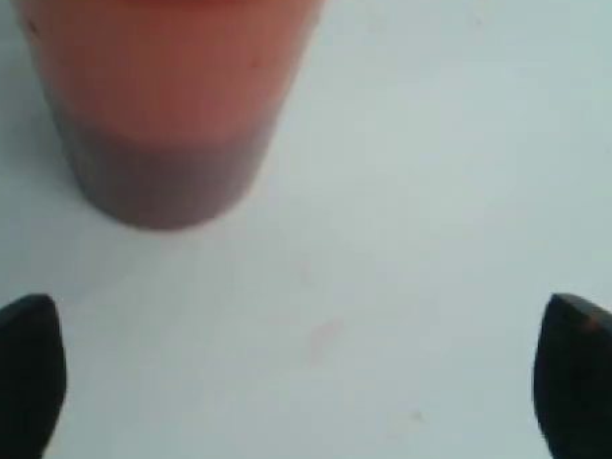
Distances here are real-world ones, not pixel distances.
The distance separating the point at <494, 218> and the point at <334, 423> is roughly 9.8 cm.
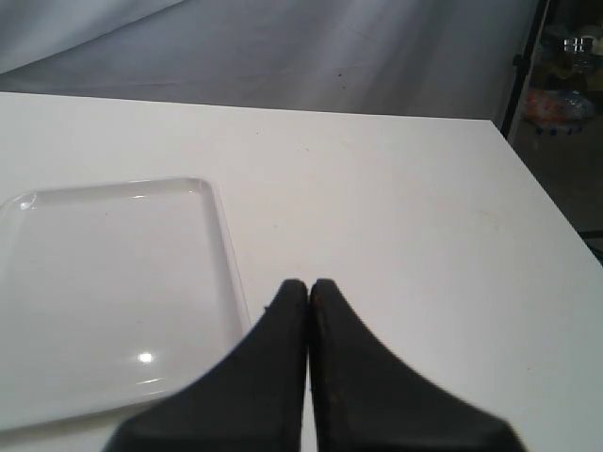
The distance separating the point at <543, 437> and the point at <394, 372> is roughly 28.3 cm.
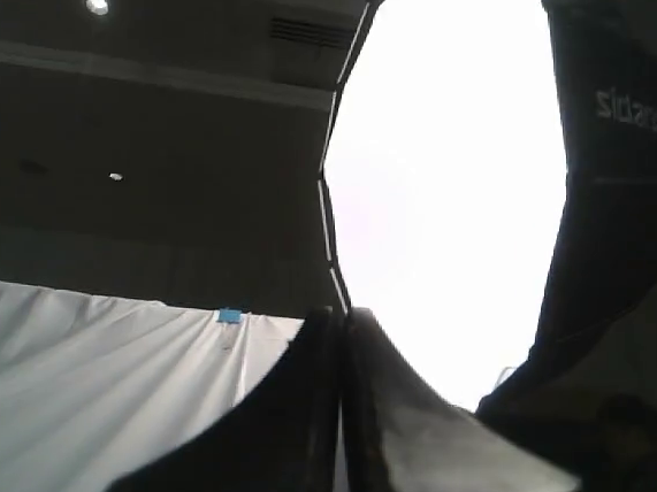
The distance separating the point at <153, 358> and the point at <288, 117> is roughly 304.9 cm.
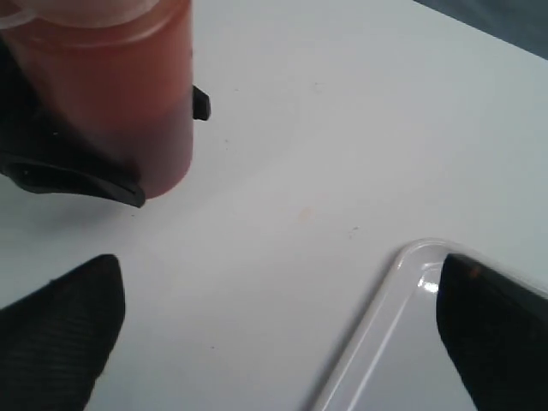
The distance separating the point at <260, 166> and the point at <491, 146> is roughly 20.4 cm.
